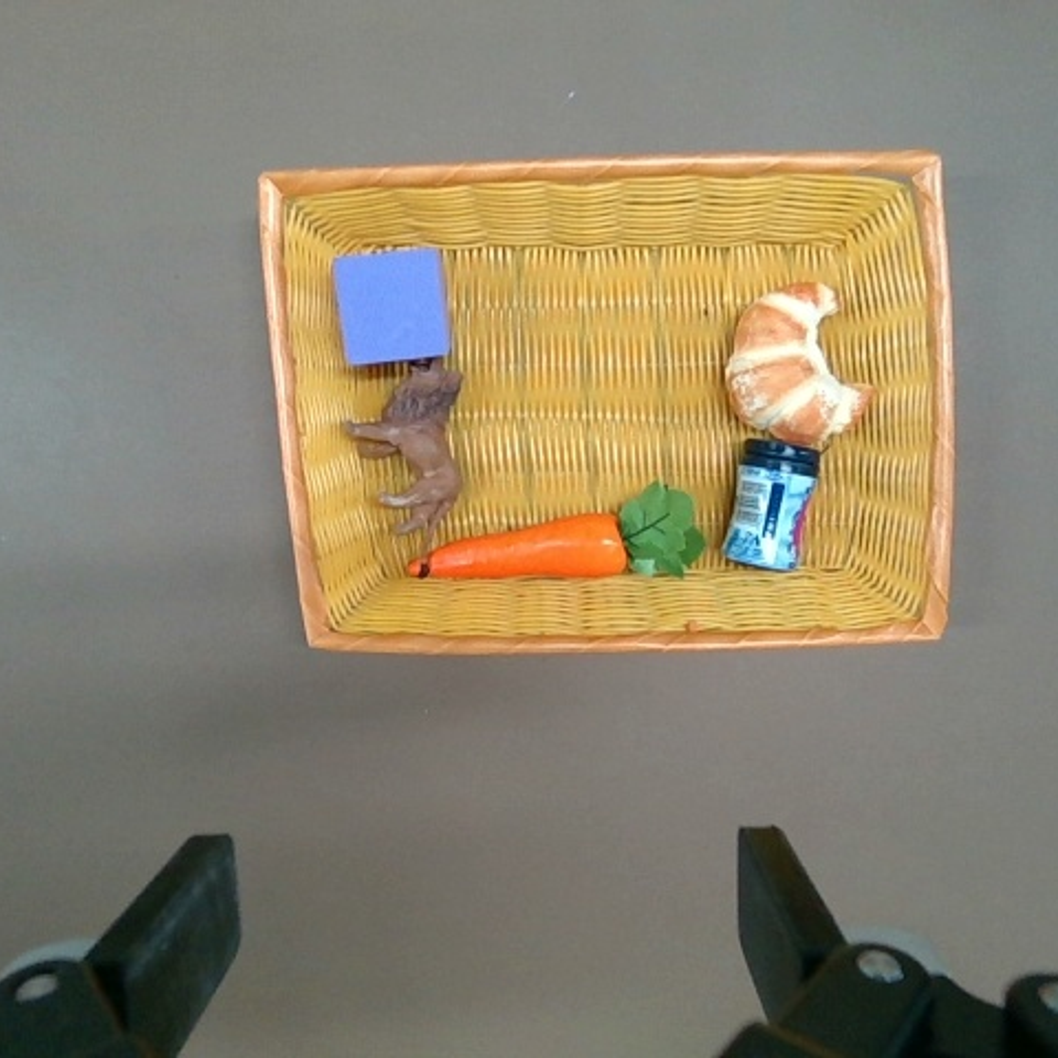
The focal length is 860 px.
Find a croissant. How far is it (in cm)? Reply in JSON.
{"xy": [785, 391], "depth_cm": 50.9}
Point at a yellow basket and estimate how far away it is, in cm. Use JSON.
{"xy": [602, 276], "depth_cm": 54.5}
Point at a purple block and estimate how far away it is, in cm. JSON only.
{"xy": [389, 292], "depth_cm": 48.5}
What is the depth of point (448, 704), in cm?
58.9
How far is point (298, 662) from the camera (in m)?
0.587
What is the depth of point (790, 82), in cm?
53.6
